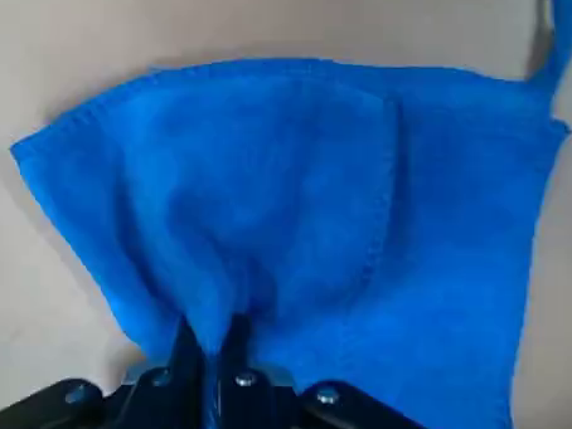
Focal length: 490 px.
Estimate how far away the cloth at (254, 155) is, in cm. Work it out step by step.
Actual span ≈ 16.4 cm
Edge pixels: (50, 123), (543, 201)
Span in pixels = √((543 − 50)² + (201 − 123)²) = 499 px
Depth = focal length × actual span / span in pixels = 490 × 16.4 / 499 = 16.1 cm
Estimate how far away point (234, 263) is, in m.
0.152
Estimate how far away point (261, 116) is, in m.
0.156
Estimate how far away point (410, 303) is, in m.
0.156
